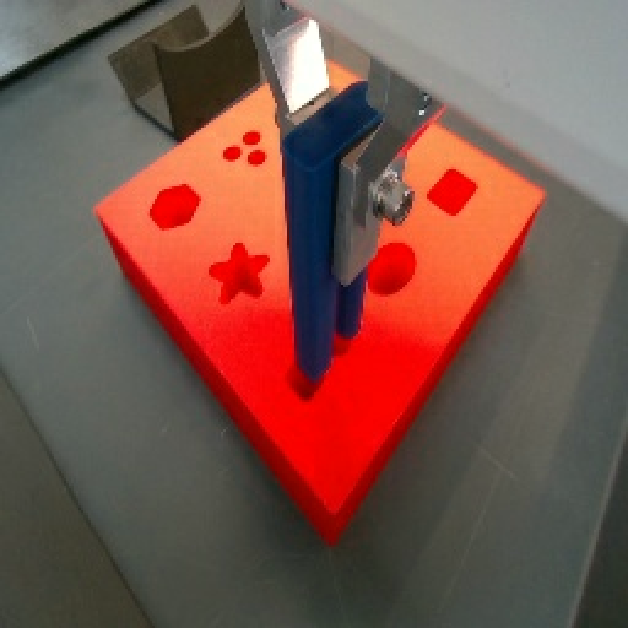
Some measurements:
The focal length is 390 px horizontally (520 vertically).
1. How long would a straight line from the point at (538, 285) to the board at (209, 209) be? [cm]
25.2
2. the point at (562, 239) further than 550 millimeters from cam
No.
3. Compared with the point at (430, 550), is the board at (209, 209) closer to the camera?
No.
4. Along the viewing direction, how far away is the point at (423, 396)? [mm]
231
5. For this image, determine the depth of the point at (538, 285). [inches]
11.6
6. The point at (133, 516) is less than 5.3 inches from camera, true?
No.
